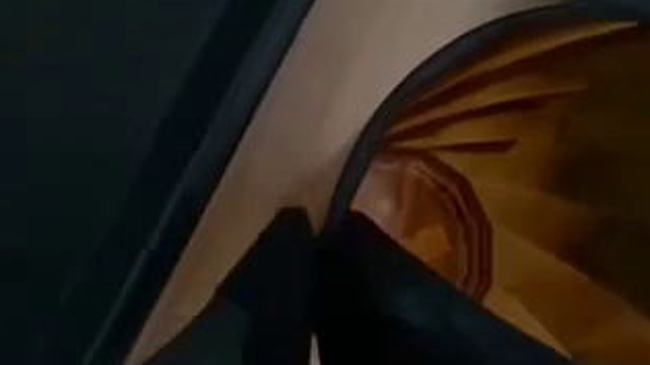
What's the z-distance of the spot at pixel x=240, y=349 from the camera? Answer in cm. ~6.3 cm
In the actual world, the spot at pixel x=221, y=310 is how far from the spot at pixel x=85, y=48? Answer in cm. ~13.7 cm
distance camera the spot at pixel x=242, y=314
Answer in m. ~0.070 m
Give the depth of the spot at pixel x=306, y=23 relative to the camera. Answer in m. ~0.209 m
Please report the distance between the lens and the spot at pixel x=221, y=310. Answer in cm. ~7.1 cm
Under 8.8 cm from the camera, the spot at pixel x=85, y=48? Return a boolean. false
